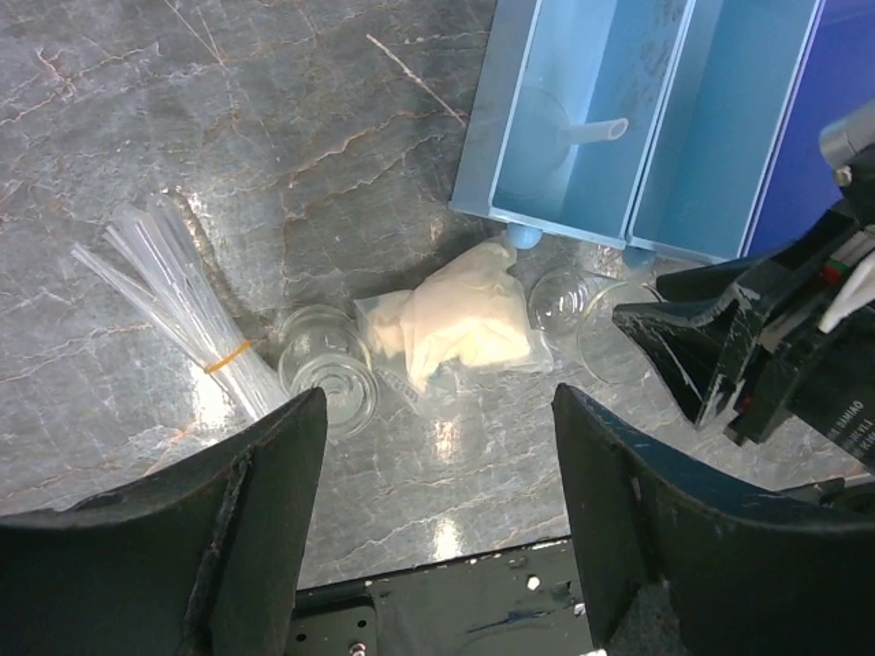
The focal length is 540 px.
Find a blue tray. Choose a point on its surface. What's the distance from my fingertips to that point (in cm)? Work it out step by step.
Where the fingertips would meet: pixel (439, 397), depth ≈ 14.9 cm
Blue tray: pixel (700, 74), depth ≈ 33.6 cm
Forward = object depth − fingertip depth = 33.6 − 14.9 = 18.7 cm
Right of the fingertips ≈ 16.3 cm
Down from the fingertips ≈ -18.1 cm
Total distance = √(forward² + right² + down²) = √(18.7² + 16.3² + (-18.1)²) = 30.7 cm
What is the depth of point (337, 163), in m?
0.289
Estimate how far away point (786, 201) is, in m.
0.347
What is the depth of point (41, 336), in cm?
27.0
